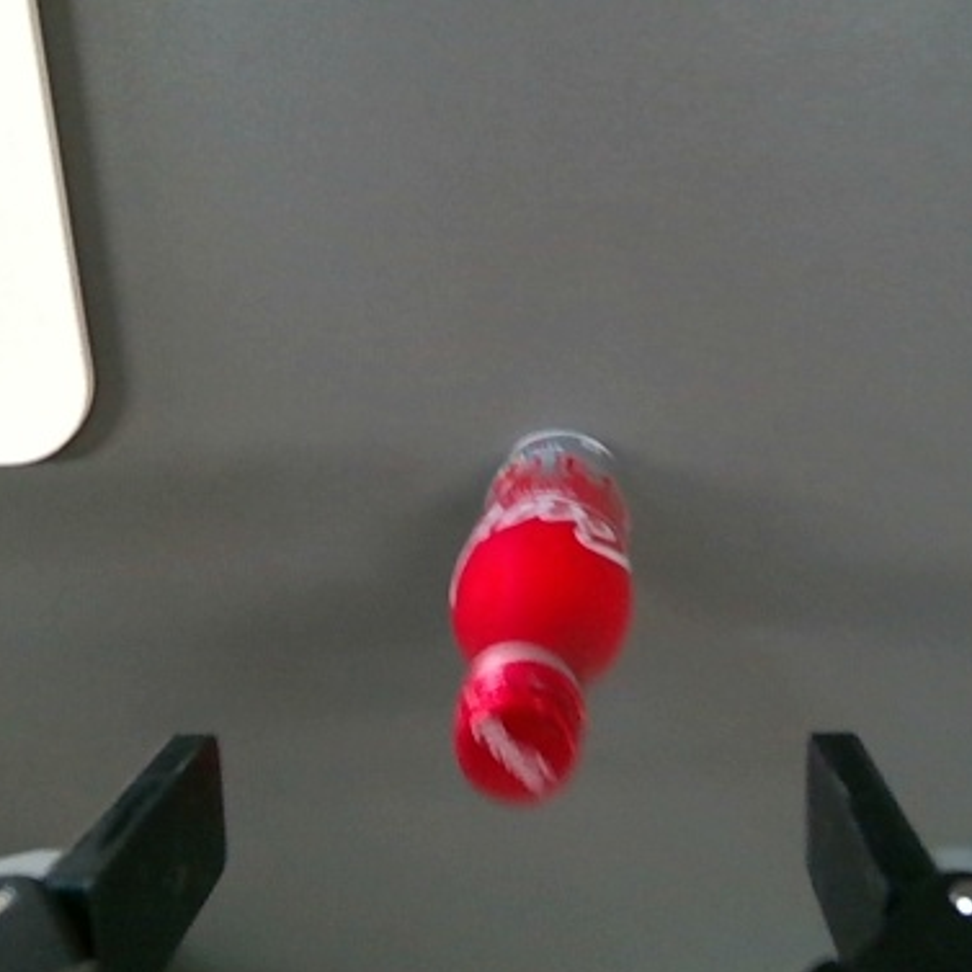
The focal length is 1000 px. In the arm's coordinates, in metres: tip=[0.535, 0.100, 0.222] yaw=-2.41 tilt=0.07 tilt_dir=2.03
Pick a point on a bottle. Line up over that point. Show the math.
Bottle: pixel (540, 583)
Where the gripper would land: (541, 516)
Offset right in the image ≈ 0.001 m
Offset up in the image ≈ -0.009 m
Image right, in the arm's axes = (cos(yaw), sin(yaw)) = (cos(-2.41), sin(-2.41)) = (-0.744, -0.668)
Image up, in the arm's axes = (-sin(yaw), cos(yaw)) = (0.668, -0.744)
Move = offset right * image right + offset up * image up = 0.001 * (-0.744, -0.668) + (-0.009) * (0.668, -0.744) = (-0.007, 0.006) m
Goal = tip + move = (0.535, 0.100) + (-0.007, 0.006) = (0.528, 0.106) m
Length of the move = sqrt((-0.007)^2 + 0.006^2) = 0.009 m
Lined up before moving (within 0.02 m)? 0.009 < 0.02, so yes
